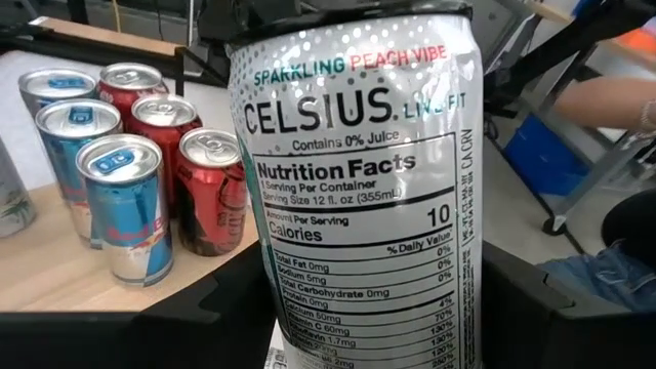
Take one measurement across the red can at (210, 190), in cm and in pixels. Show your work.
True size ≈ 12.5 cm
Edge pixels: (205, 128), (217, 254)
Apparent size = sqrt((217 - 205)^2 + (254 - 128)^2) = 127 px
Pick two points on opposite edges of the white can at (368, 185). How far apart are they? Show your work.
True size ≈ 4.8 cm
Edge pixels: (249, 185), (480, 185)
Apparent size = 480 - 249 = 231 px
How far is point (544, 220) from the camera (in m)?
2.246
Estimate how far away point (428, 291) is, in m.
0.067
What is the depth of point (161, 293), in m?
0.304
